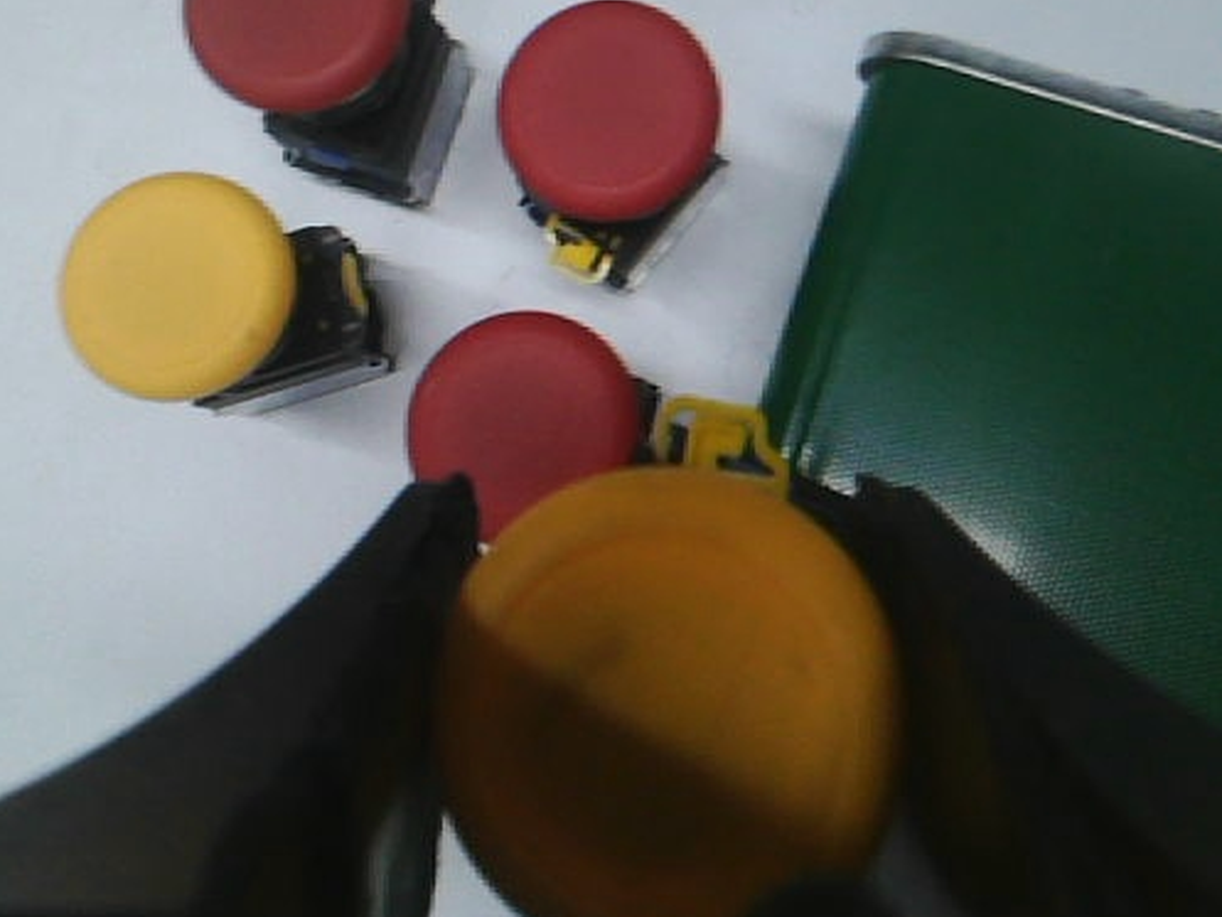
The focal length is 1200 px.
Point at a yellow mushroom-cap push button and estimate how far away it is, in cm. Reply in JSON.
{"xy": [217, 308], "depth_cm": 19.9}
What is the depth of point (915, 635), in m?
0.102
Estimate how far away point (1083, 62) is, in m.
0.278
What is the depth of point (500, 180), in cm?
27.9
